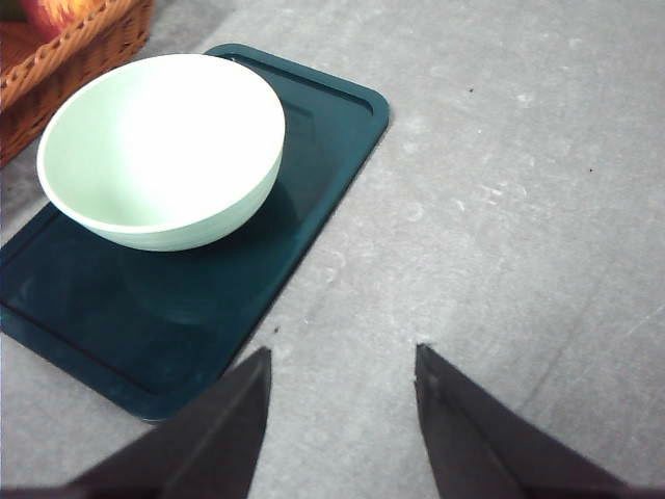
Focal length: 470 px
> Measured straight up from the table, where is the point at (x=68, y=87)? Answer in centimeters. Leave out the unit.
2.5
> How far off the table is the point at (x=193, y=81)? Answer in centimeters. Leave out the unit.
5.1
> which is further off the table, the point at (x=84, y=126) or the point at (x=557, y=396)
point at (x=84, y=126)
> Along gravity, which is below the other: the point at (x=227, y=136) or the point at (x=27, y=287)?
point at (x=27, y=287)
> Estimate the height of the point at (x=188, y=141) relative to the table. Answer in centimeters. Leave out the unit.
2.0
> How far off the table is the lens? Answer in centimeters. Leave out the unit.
25.2
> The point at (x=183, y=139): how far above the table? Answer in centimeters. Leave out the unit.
2.2
